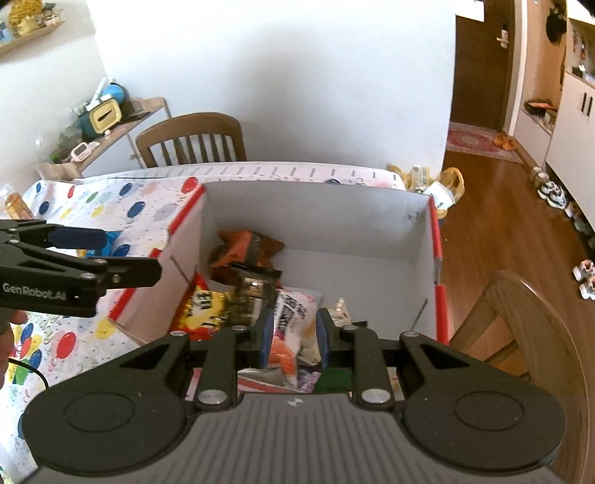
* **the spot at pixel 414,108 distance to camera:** 92.0 cm
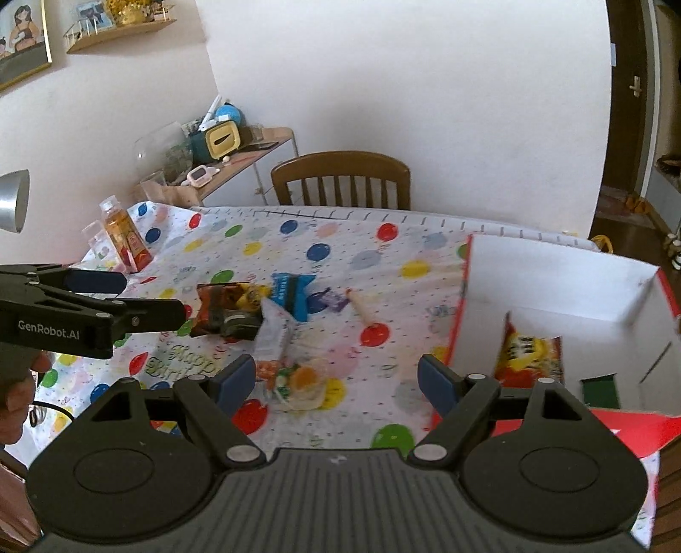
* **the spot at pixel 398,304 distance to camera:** 42.4 cm
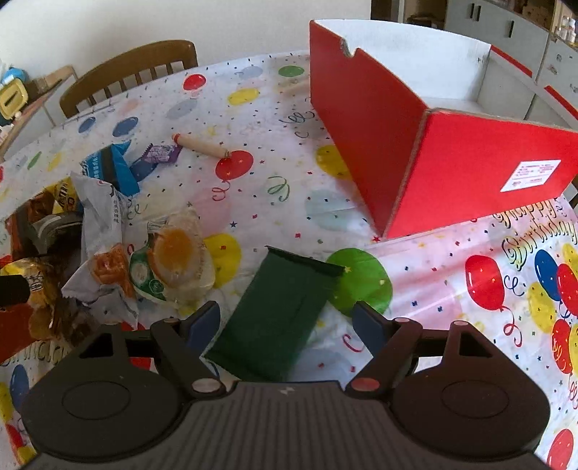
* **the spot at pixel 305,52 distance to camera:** 39.1 cm
